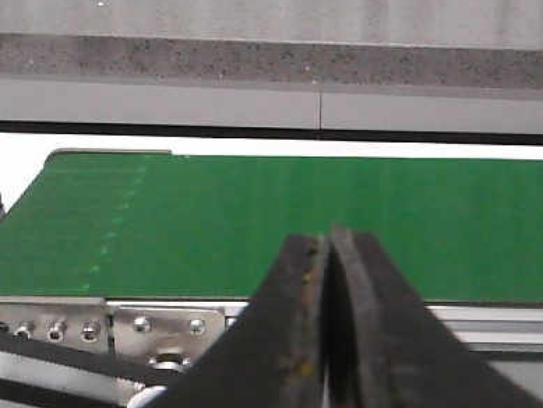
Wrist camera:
Q1. Say the depth of the green belt @ <408, 222>.
A: 17.5 cm
B: 80.8 cm
C: 37.6 cm
A1. C

Q2. Which is nearer to us in this shot, the point at <41, 268> or the point at <529, 95>?
A: the point at <41, 268>
B: the point at <529, 95>
A2. A

Q3. How far from the camera would you say the black belt @ <31, 350> is?
A: 15.4 cm
B: 30.9 cm
A3. B

Q4. How far into the scene is the point at <158, 347>, counting from the camera?
A: 32.8 cm
B: 60.1 cm
A4. A

Q5. Checking: how far is the point at <419, 401> from my camera right now?
A: 6.9 cm
B: 4.7 cm
A5. A

